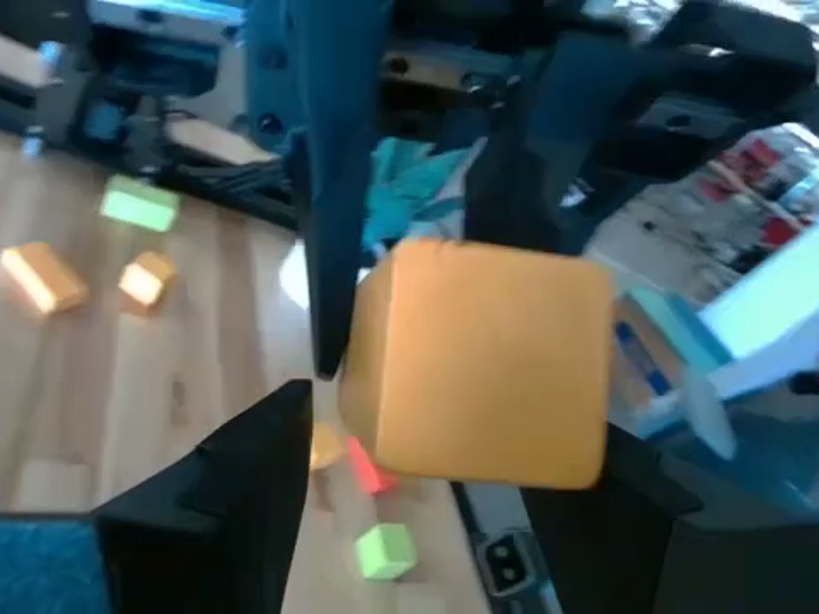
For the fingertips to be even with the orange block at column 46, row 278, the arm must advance 31.8 centimeters.
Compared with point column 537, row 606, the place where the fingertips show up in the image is higher.
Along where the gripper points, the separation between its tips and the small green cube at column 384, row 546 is 23.6 centimeters.
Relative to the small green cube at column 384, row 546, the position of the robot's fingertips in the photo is higher.
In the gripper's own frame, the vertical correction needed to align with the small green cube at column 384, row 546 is 25.5 centimeters down.
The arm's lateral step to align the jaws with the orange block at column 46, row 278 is 26.4 centimeters to the left.
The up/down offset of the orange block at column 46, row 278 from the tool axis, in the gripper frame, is 6.8 centimeters down.
